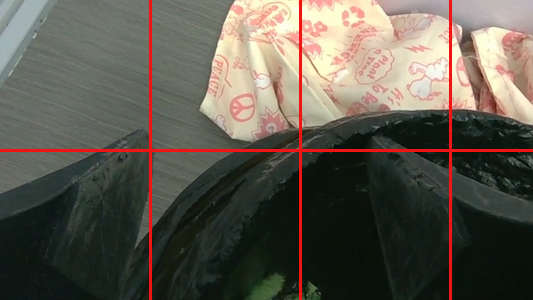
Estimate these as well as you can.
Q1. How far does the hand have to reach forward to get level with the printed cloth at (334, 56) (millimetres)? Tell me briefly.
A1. Looks like 218 millimetres.

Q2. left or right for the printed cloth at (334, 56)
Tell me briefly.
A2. Right for the printed cloth at (334, 56).

